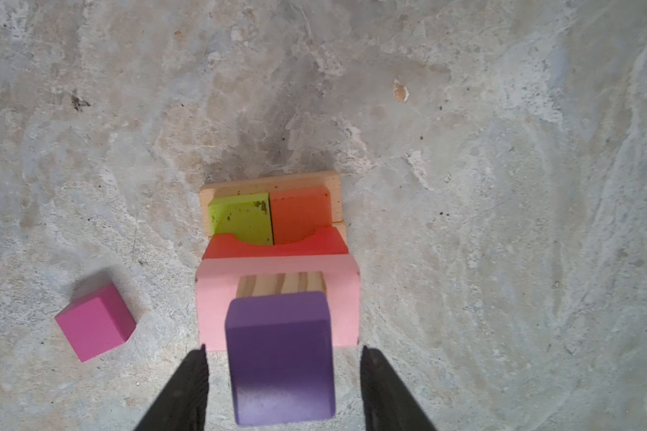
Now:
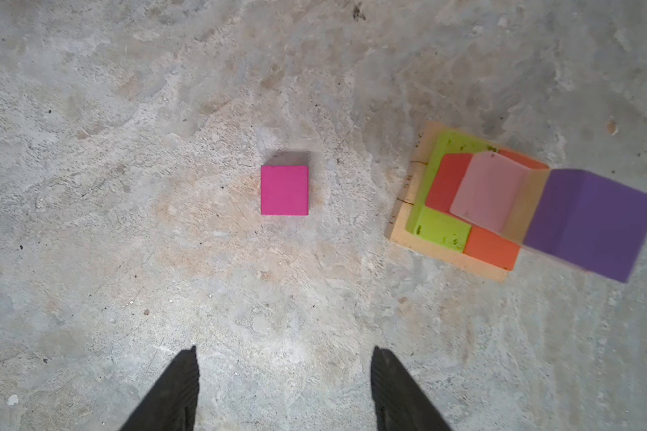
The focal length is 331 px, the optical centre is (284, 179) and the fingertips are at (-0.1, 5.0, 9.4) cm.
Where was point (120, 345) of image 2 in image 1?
out of view
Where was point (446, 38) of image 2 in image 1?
[185, 82]
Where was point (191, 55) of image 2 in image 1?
out of view
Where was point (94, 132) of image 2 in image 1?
out of view
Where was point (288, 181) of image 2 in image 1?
[90, 318]
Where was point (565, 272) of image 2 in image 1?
[415, 259]
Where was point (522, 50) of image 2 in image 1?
[272, 56]
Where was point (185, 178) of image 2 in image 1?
[1, 352]
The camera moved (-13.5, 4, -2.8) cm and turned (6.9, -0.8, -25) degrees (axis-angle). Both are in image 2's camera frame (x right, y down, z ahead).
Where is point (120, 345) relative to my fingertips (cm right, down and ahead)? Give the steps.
Same point in image 1: out of view, so can't triangulate
Depth by eye ≈ 23.3 cm
Right of the camera ≈ -11.4 cm
Down from the camera ≈ 10.8 cm
From the fingertips = (right, down, depth) − fingertips = (-11.4, 10.8, 23.3) − (-0.1, 5.0, 9.4) = (-11.3, 5.8, 13.9) cm
Between the fingers? no
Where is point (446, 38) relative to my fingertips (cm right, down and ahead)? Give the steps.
Same point in image 1: (185, 82)
Lens distortion: small
Without the rotation = (185, 82) rotated by (-6.9, 0.8, 25) degrees = (233, 93)
Parallax in x = 233 − 446 = -213 px
Pixels from centre = 233 − 284 = -51 px
Depth = (focal length × move right − pixels from centre × move ahead) / parallax = (331 × (-13.5) − (-51) × (-2.8)) / (-213) = (-4468.5 − 142.8) / (-213) = -4611.3 / (-213) = 21.6 cm
Right of the camera ≈ 10.6 cm
Down from the camera ≈ -8.7 cm
From the fingertips = (right, down, depth) − fingertips = (10.6, -8.7, 21.6) − (-0.1, 5.0, 9.4) = (10.7, -13.7, 12.2) cm
Between the fingers? no
